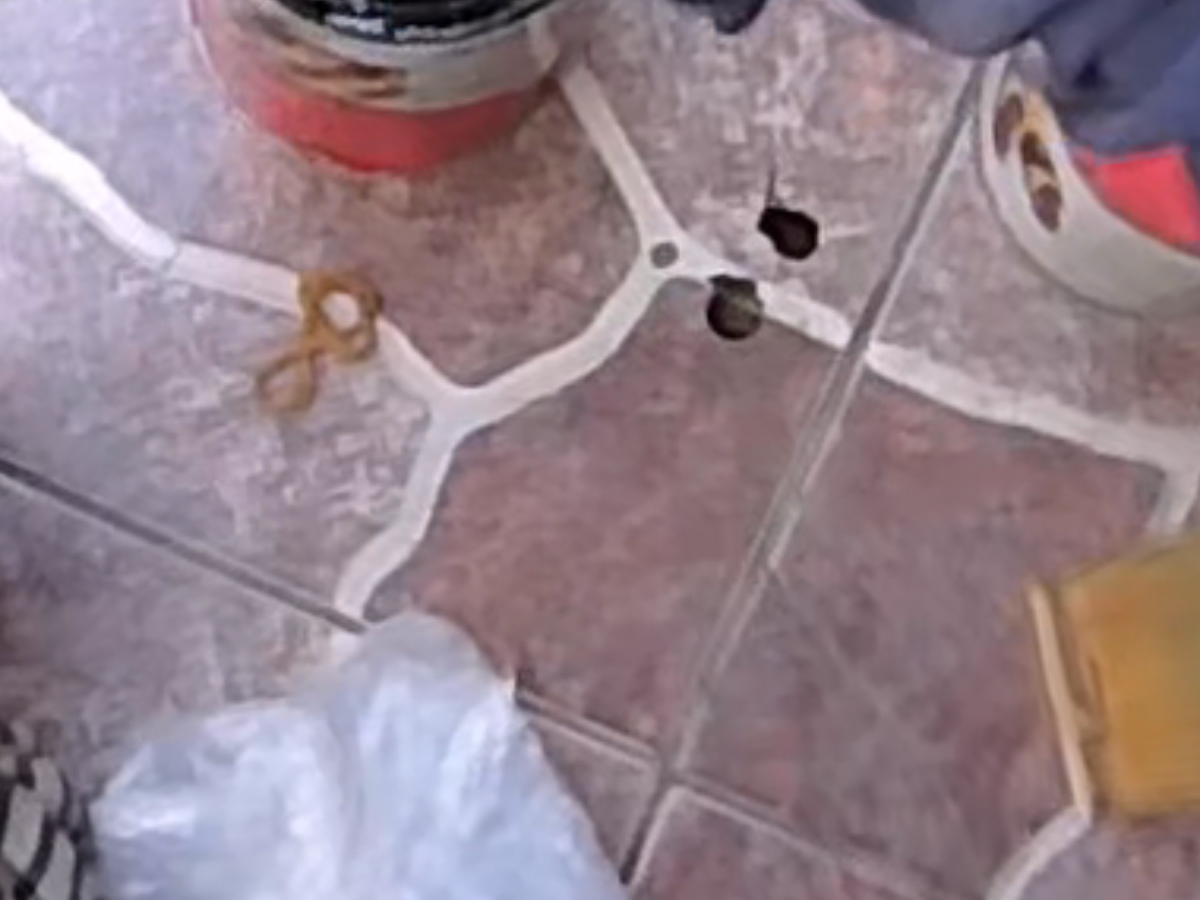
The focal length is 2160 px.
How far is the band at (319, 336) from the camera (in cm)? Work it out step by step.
Opposite edges: (350, 275), (287, 417)
True span ≈ 4.0 cm
Apparent span = sqrt((350 - 287)^2 + (417 - 275)^2) = 155 px
Depth = focal length * true span / apparent span = 2160 * 4.0 / 155 = 55.7 cm
